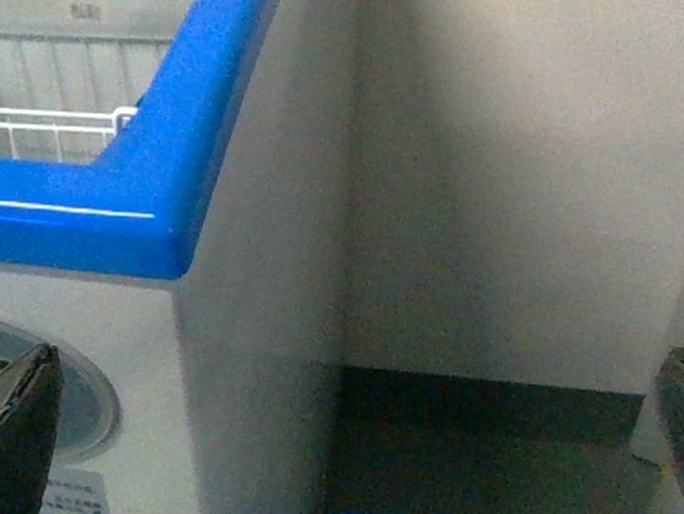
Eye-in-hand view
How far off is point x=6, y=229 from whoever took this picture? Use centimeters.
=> The depth is 22.1 cm.
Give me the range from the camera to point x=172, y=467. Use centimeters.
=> The camera is 28.1 cm from point x=172, y=467.
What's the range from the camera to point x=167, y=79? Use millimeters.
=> It's roughly 274 mm from the lens.
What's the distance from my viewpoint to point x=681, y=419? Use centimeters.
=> It's roughly 9.9 cm from the lens.
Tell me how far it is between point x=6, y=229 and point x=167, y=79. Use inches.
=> I get 3.5 in.
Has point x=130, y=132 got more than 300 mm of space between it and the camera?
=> nope
